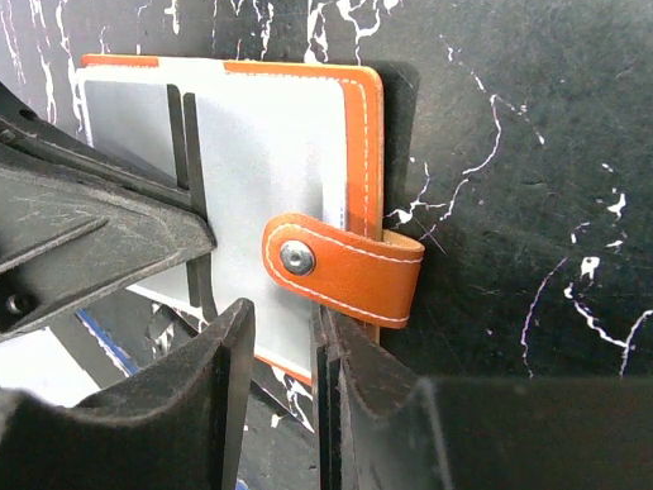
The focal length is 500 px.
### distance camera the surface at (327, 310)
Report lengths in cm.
12.9 cm

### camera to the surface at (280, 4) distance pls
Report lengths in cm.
13.8 cm

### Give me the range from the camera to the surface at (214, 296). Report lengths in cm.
17.7 cm

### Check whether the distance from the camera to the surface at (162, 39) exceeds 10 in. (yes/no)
No

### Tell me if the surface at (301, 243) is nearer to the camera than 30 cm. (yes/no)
Yes

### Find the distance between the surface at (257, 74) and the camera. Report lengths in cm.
13.9 cm

